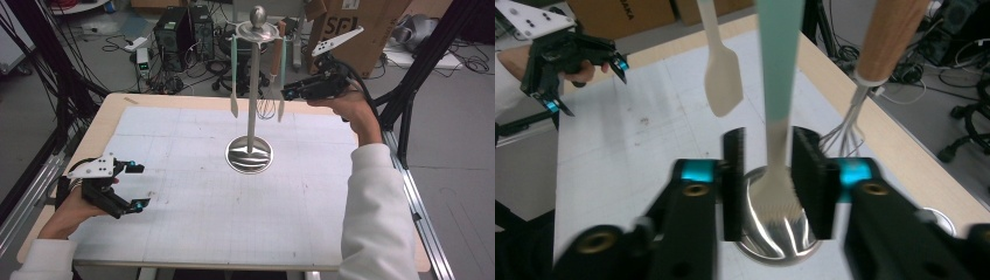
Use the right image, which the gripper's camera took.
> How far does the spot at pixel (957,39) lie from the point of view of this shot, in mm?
about 1223 millimeters
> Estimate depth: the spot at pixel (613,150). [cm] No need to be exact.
about 46 centimeters
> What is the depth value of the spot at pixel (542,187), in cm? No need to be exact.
about 117 centimeters
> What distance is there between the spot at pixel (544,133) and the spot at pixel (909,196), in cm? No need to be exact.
about 165 centimeters
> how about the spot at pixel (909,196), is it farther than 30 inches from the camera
no
